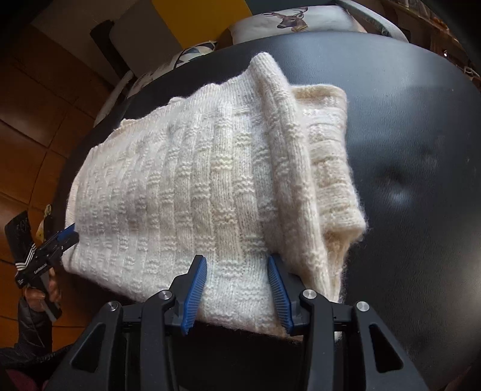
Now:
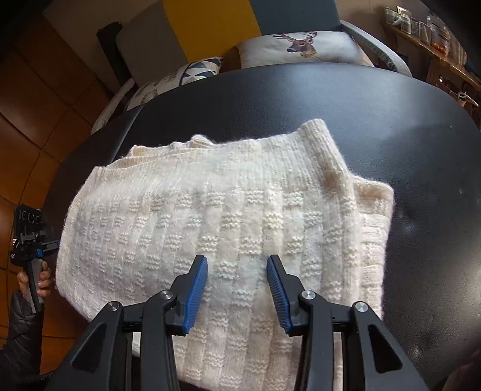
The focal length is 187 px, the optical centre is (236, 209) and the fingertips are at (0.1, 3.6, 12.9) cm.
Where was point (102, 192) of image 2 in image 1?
[97, 160]
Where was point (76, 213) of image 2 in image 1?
[77, 189]
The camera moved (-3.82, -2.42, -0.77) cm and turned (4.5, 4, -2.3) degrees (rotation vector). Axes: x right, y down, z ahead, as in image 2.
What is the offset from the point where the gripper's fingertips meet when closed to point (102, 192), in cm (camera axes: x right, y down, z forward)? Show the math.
Match in image 1: (97, 160)
Lens distortion: too large to triangulate
Depth: about 21.1 cm
Right of the camera: about -18.9 cm
Down from the camera: about -2.5 cm
Offset = (right, down, depth) - fingertips = (-18.9, -2.5, 21.1) - (0.1, 3.6, 12.9) = (-19.0, -6.1, 8.2) cm
Would the fingertips close on that exact spot? no
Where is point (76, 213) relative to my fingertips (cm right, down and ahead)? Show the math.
Match in image 1: (77, 189)
Lens distortion: too large to triangulate
Depth: about 20.7 cm
Right of the camera: about -24.5 cm
Down from the camera: about 0.5 cm
Offset = (right, down, depth) - fingertips = (-24.5, 0.5, 20.7) - (0.1, 3.6, 12.9) = (-24.6, -3.1, 7.8) cm
Would the fingertips close on that exact spot? no
